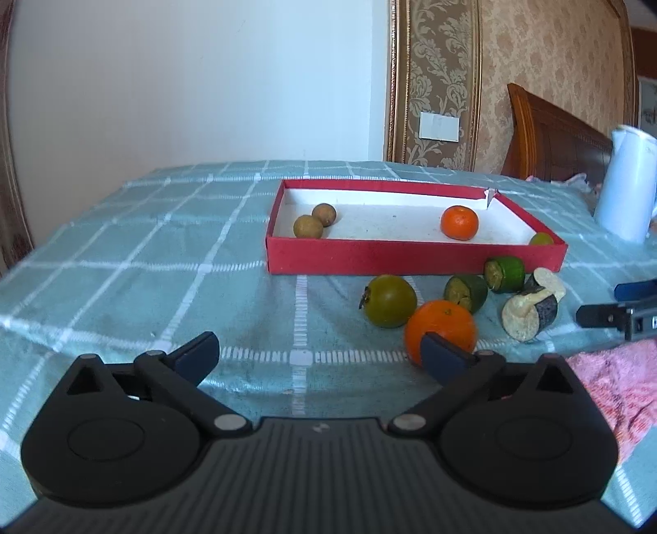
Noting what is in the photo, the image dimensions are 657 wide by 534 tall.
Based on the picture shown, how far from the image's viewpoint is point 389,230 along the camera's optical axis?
1.119ft

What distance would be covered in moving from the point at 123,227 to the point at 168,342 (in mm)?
249

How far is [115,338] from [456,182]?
645 millimetres

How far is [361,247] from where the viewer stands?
0.241 m

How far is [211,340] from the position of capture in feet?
0.419

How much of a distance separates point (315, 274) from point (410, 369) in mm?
118

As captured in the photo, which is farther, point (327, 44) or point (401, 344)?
point (327, 44)

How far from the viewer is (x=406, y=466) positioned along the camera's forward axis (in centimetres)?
4.6

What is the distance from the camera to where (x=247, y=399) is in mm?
147

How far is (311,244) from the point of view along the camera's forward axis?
0.785 ft

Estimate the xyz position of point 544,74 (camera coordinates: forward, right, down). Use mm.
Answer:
(1006, 1120, -923)

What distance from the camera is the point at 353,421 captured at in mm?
61

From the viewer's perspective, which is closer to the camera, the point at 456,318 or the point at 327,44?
the point at 456,318

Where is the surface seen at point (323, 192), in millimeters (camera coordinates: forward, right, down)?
(406, 5, -90)

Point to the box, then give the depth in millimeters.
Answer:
(410, 258), 249 millimeters

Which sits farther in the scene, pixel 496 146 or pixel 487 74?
pixel 496 146

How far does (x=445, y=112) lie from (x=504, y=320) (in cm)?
94.1

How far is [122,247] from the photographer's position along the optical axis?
295mm
